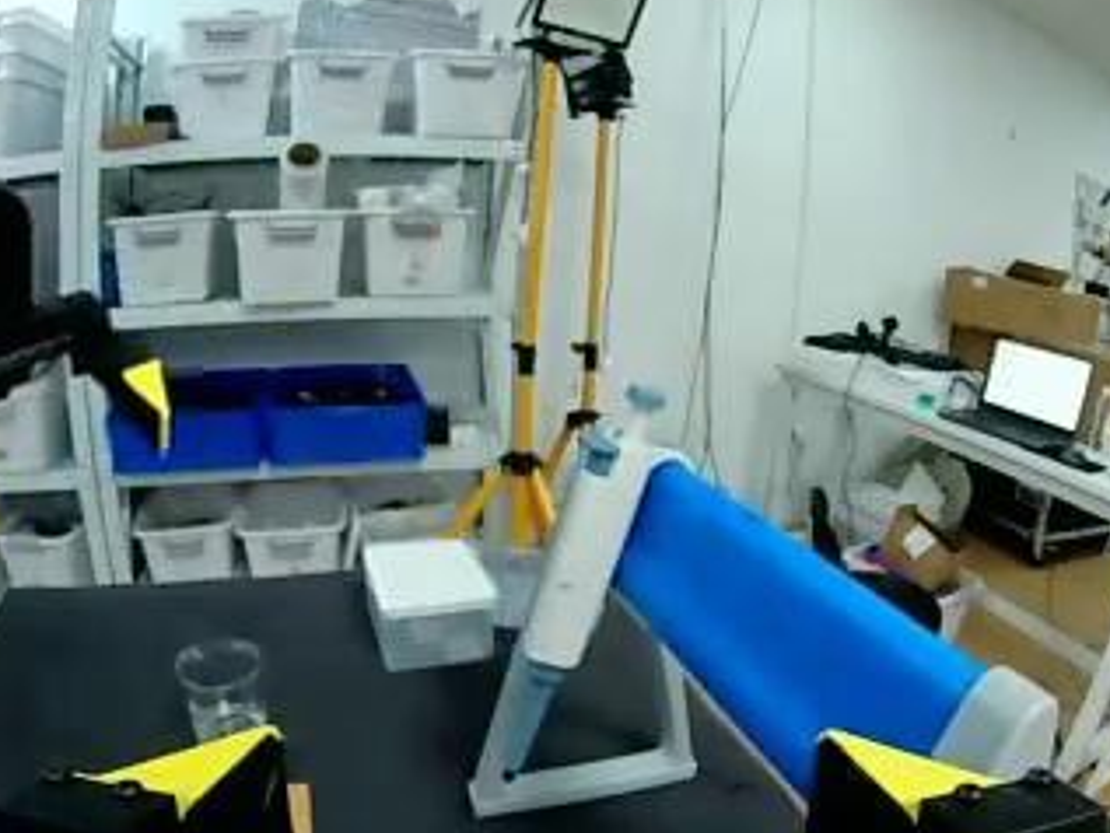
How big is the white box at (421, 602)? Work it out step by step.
Real span ~ 10.7 cm
Endpoints: (373, 611), (494, 591)
Apparent span = sqrt((494 - 373)**2 + (611 - 591)**2) = 123 px
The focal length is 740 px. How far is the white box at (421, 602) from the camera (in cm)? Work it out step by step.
Depth = focal length * real span / apparent span = 740 * 10.7 / 123 = 64.4 cm
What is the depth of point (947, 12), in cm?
255.4
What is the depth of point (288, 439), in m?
1.782
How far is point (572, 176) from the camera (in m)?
2.314
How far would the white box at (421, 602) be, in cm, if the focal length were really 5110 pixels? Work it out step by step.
Depth = focal length * real span / apparent span = 5110 * 10.7 / 123 = 444.5 cm
